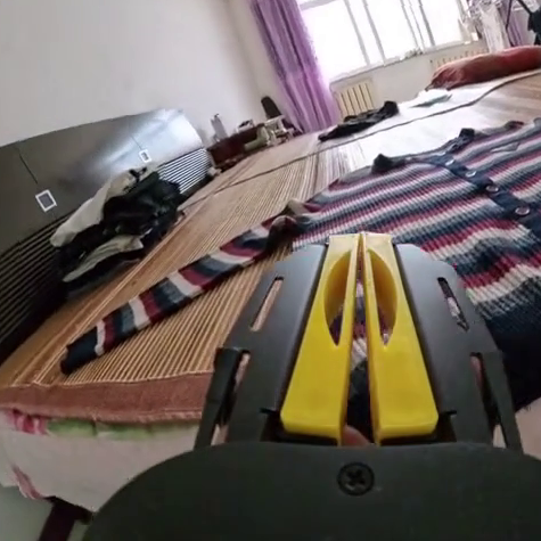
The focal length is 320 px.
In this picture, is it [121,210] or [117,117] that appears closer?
[121,210]

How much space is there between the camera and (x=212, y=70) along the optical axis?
3203 millimetres

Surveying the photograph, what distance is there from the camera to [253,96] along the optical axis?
166.64 inches

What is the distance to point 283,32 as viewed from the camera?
3.819 m

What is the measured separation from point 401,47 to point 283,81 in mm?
1865

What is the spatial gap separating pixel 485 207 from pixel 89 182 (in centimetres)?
167.8

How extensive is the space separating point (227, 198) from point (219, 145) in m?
1.747

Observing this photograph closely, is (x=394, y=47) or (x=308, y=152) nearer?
(x=308, y=152)

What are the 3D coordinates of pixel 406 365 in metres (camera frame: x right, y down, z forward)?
(0.032, 0.024, 0.072)

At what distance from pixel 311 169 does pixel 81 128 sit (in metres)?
1.345

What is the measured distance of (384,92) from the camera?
4.000m

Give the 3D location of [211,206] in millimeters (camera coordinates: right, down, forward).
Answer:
(-234, -241, 1233)

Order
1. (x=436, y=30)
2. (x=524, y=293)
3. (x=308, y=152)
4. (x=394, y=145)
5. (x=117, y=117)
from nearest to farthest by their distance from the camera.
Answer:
(x=524, y=293) < (x=394, y=145) < (x=308, y=152) < (x=117, y=117) < (x=436, y=30)

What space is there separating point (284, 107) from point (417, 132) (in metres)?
4.058

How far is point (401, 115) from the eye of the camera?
143.1 centimetres

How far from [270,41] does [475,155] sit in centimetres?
452.0

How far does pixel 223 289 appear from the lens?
0.577 meters

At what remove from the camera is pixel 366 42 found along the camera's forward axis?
3.796m

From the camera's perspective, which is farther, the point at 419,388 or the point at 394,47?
the point at 394,47

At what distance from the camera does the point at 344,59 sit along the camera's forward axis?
4.007 meters

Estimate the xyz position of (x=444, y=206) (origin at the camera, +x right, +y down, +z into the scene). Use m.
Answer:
(0.277, -0.101, 0.454)

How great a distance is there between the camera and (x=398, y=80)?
12.675 feet

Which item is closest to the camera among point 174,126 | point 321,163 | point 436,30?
point 321,163
